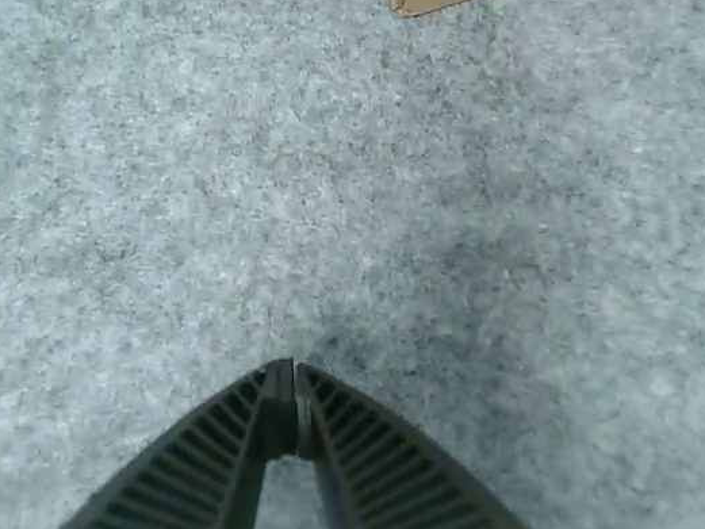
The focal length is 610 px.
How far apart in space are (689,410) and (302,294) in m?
0.107

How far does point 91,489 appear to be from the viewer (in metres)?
0.146

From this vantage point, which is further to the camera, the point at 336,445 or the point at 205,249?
the point at 205,249

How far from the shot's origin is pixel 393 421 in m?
0.106

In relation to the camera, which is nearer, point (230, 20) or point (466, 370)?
point (466, 370)

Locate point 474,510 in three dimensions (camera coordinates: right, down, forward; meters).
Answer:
(0.017, 0.034, 0.085)

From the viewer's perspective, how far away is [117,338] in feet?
0.516

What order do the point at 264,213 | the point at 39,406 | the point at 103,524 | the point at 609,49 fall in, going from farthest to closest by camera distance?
the point at 609,49
the point at 264,213
the point at 39,406
the point at 103,524

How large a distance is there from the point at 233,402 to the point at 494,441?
0.075 metres

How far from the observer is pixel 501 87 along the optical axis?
0.190 m

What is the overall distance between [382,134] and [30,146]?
101 millimetres

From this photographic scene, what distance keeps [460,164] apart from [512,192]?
0.017m

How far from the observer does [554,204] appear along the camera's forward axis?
17.9 centimetres

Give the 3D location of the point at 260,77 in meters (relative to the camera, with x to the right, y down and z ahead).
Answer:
(-0.028, -0.056, 0.184)

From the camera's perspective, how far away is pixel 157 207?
6.67 inches

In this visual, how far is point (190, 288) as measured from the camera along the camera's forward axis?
0.163m

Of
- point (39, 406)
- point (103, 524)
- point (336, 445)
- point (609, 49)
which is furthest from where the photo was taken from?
point (609, 49)

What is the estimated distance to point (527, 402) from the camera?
0.161 m

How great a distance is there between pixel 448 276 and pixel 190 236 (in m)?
0.072

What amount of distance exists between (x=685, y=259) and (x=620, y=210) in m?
0.022

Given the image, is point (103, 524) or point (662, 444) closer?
point (103, 524)

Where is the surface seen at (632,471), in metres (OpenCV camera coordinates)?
(0.071, 0.053, 0.158)

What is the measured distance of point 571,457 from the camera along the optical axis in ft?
0.518
